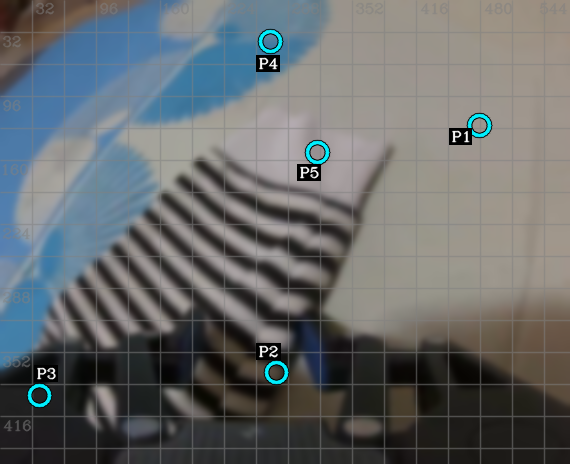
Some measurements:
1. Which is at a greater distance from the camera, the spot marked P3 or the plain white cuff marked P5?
the plain white cuff marked P5
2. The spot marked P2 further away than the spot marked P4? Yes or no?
no
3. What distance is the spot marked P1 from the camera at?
19.7 centimeters
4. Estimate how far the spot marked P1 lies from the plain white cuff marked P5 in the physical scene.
10.2 centimeters
